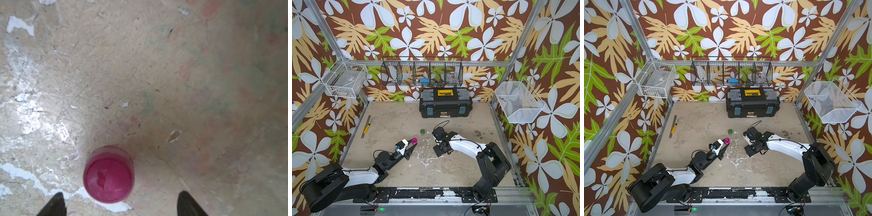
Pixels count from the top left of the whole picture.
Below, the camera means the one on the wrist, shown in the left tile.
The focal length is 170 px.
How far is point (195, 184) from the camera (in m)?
0.12
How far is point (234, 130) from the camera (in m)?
0.11
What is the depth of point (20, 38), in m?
0.10
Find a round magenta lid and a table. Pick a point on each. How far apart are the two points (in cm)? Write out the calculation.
Round magenta lid: at (108, 175), depth ≈ 10.5 cm
Table: at (246, 85), depth ≈ 10.5 cm
Difference in the image plane ≈ 10.0 cm
Depth difference = 10.5 - 10.5 = 0.0 cm
Distance = √(difference in the image plane² + depth difference²) = √(10.0² + 0.0²) = 10.0 cm
